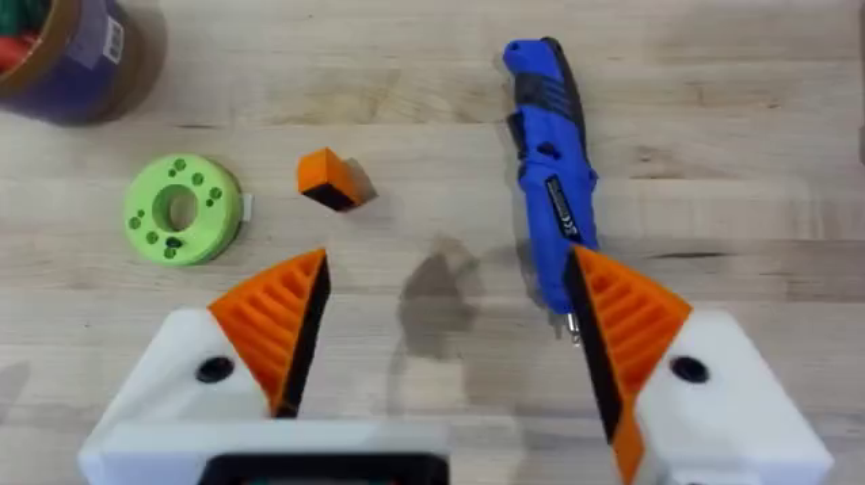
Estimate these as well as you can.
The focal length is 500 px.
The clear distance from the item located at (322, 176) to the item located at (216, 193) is 7 centimeters.
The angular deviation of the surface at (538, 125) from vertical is 72°.
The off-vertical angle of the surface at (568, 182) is 78°.
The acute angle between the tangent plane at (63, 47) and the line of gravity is 3°.
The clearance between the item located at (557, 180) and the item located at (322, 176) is 12 centimeters.
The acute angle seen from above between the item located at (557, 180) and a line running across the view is 81°.
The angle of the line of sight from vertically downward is 7°.
